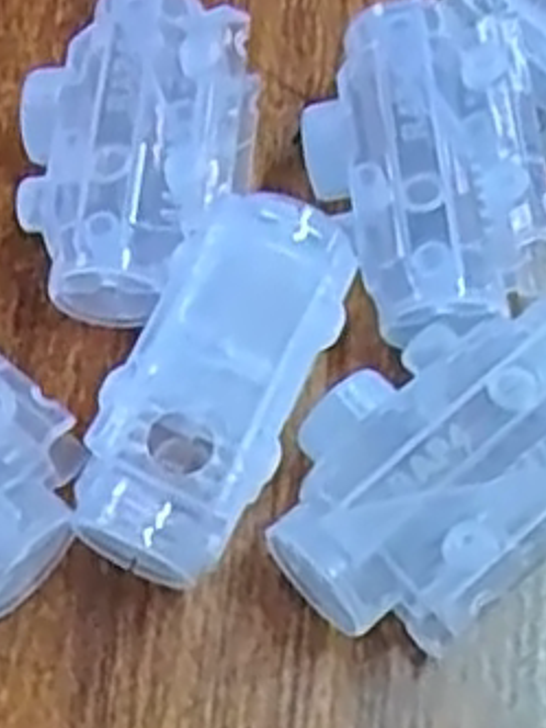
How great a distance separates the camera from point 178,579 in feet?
0.73

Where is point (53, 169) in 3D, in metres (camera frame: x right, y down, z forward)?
(-0.043, -0.038, 0.251)

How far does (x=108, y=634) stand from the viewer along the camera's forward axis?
23.8 centimetres

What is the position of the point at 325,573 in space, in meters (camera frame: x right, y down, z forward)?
(0.009, 0.036, 0.227)

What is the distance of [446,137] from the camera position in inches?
9.85

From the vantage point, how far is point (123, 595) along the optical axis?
0.24 metres

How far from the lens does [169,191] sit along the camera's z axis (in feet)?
0.79

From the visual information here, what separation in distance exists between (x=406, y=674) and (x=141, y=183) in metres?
0.10

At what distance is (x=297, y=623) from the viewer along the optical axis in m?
0.24

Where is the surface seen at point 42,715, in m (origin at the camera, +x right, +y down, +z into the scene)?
(-0.041, 0.063, 0.232)

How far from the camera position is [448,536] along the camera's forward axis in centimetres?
22.6

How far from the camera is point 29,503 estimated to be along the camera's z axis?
0.22 metres

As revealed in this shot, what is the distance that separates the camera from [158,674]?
0.777 ft

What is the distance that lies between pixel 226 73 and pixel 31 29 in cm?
5.7

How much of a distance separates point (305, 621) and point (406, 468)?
0.124ft
